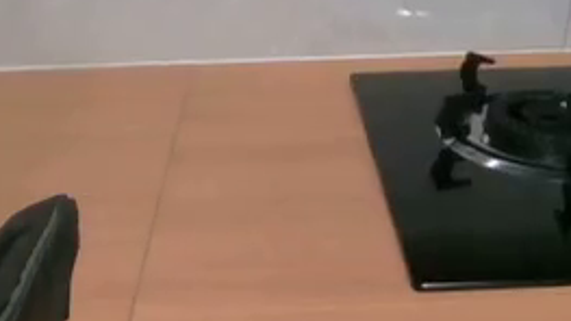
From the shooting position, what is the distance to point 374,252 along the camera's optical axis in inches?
19.68

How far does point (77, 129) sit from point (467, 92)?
39.5 cm

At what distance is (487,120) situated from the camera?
2.178 feet

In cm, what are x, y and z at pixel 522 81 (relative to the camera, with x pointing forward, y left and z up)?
(79.0, -26.2, 8.6)

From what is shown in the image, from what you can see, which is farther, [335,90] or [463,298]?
[335,90]

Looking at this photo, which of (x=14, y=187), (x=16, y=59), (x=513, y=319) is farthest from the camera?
(x=16, y=59)

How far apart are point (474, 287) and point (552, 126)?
9.54 inches

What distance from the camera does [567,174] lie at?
0.595m

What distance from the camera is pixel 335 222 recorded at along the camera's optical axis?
1.758 ft

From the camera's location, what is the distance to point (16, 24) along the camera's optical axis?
2.954ft

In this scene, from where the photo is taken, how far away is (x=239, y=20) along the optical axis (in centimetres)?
91.0

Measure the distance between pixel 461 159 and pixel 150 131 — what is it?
0.968 feet

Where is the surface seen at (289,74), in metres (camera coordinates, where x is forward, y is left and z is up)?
(0.822, -0.006, 0.096)

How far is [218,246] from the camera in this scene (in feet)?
1.677

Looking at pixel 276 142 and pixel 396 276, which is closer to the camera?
pixel 396 276

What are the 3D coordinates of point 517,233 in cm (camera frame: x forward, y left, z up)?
(51.7, -17.2, -5.4)

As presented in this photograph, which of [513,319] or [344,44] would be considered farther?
[344,44]

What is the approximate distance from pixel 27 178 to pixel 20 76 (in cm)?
27.2

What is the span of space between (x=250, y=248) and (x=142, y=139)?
0.711 ft

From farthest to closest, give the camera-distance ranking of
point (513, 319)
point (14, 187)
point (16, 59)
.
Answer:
point (16, 59), point (14, 187), point (513, 319)

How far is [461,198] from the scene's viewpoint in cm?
56.2

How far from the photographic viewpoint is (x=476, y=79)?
798 mm

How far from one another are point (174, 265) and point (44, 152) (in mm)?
233
